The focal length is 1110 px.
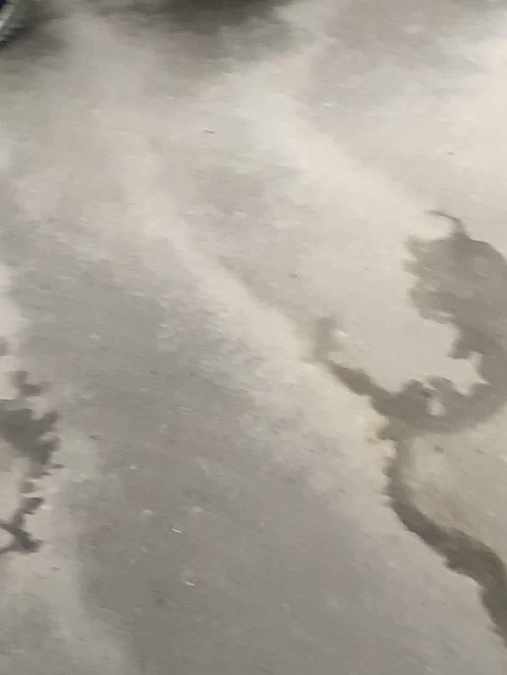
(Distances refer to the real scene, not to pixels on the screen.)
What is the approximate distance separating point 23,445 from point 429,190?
1007mm

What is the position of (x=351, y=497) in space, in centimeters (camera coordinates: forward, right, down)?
(172, 15, 24)

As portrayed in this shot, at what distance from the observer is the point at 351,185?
2342 mm

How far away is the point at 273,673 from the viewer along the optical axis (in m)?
1.51

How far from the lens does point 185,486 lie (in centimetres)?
176

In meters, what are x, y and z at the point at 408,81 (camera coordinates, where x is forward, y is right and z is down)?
(2.66, 0.38, -0.63)

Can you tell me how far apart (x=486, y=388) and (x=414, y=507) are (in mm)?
284

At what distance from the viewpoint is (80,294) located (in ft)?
6.96

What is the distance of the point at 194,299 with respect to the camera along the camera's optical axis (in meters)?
2.09

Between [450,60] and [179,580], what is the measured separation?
1624mm

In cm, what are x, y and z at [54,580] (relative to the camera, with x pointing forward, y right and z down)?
(164, -29, 35)

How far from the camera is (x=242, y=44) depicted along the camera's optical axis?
2.85 metres

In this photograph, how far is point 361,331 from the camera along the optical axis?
6.54 ft

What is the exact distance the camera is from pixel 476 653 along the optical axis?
1.52 meters

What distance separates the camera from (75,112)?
264 cm
